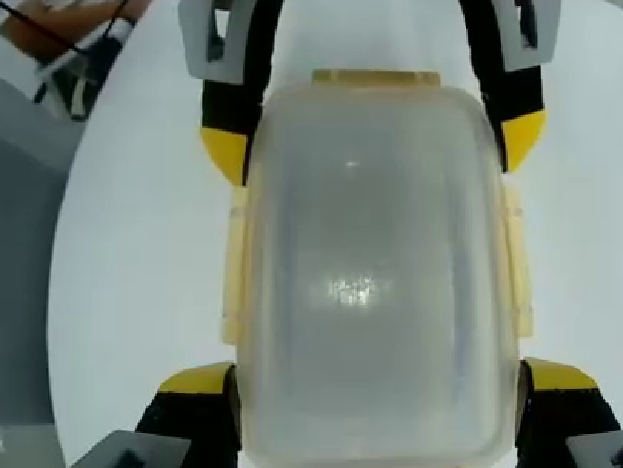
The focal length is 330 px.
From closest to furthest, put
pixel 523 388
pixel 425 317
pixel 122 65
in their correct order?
pixel 523 388, pixel 425 317, pixel 122 65

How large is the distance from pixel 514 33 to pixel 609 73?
0.303 metres

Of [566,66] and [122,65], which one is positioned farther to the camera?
[122,65]

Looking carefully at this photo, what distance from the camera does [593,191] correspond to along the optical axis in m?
0.179

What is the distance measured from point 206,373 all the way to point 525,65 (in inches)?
6.09

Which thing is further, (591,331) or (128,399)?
(128,399)

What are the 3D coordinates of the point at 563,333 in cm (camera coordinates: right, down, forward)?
(16.0, 7.0, 15.9)

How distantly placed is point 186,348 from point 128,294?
60mm

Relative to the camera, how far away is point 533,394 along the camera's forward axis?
2.79 inches

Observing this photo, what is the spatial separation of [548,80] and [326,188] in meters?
0.244

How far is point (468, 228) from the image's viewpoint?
12.9 centimetres

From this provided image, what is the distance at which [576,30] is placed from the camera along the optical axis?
22.7 centimetres

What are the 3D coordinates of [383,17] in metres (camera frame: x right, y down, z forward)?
(0.058, -0.199, 0.247)

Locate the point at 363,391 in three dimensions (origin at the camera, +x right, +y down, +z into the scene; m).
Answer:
(0.020, 0.067, 0.126)

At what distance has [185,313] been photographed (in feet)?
0.644

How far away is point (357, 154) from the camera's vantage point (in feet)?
0.440

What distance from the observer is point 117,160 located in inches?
9.35

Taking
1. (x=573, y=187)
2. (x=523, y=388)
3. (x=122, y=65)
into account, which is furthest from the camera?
(x=122, y=65)

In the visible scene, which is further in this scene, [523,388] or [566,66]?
[566,66]

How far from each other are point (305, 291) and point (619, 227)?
0.791 ft

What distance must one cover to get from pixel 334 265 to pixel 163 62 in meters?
0.268

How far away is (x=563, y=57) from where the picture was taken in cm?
21.6

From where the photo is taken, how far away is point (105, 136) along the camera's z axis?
0.248 m
